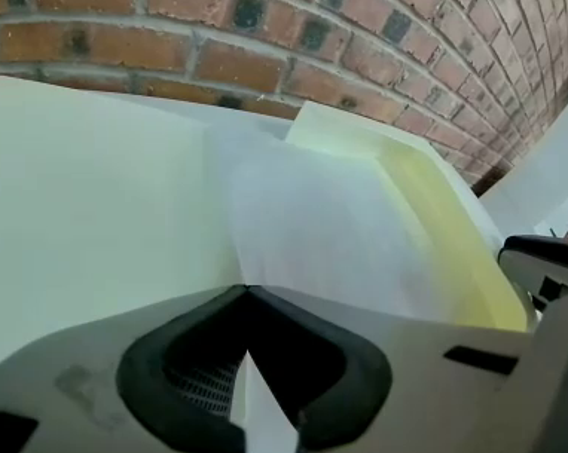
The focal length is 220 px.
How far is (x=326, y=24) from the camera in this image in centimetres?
19.4

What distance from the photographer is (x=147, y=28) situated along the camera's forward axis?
0.14 metres

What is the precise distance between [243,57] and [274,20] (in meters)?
0.05

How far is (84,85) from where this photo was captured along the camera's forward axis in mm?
157

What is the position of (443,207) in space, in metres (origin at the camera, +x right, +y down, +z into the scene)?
(0.201, -0.016, 0.264)

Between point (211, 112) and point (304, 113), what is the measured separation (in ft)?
0.35

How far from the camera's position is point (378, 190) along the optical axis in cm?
27.5

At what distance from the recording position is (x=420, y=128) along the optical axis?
1.370ft

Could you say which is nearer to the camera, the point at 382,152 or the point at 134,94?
the point at 134,94

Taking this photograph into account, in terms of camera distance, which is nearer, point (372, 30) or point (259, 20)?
point (259, 20)

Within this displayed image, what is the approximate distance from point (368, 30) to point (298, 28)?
9.7cm

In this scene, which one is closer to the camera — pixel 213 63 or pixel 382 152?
pixel 213 63

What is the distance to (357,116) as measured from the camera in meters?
0.25

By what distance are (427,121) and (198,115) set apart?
1.464 ft

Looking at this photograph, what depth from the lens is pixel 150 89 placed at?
0.20 metres

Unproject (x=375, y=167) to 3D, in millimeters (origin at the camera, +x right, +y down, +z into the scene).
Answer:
(129, -78, 302)

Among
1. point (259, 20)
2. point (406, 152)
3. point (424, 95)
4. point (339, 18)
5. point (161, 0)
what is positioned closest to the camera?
point (161, 0)

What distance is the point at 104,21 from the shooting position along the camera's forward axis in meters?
0.11

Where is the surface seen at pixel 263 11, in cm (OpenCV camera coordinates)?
(-1.1, -21.6, 16.4)

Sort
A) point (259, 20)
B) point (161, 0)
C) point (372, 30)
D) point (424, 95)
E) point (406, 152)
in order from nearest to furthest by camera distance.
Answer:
point (161, 0) → point (259, 20) → point (372, 30) → point (406, 152) → point (424, 95)

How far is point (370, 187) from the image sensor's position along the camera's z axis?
271 mm

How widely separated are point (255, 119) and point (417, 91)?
29.6 centimetres

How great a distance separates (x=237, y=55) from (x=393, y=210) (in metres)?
0.26
